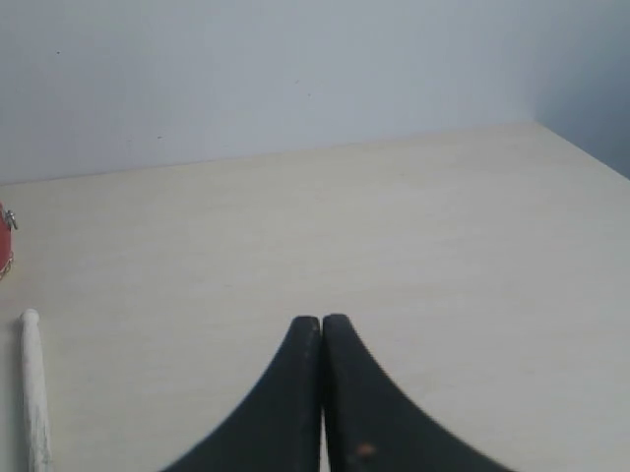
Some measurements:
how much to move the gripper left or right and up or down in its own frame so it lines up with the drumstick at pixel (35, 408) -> Move 19.0 cm left and 16.8 cm down.
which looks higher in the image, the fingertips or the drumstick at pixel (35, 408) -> The fingertips are higher in the image.
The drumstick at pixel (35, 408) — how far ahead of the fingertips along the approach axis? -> About 17.1 cm.
